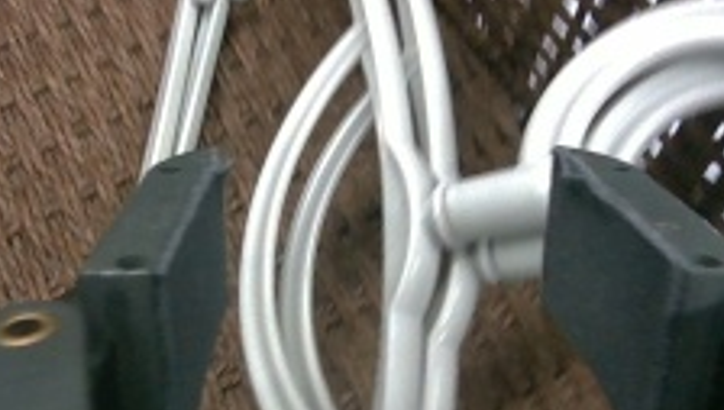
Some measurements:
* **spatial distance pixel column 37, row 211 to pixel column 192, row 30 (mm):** 83
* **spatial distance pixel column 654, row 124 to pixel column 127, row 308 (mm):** 107
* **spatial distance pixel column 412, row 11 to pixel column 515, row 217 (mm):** 90
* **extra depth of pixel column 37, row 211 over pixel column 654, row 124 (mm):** 87
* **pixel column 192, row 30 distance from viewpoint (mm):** 250
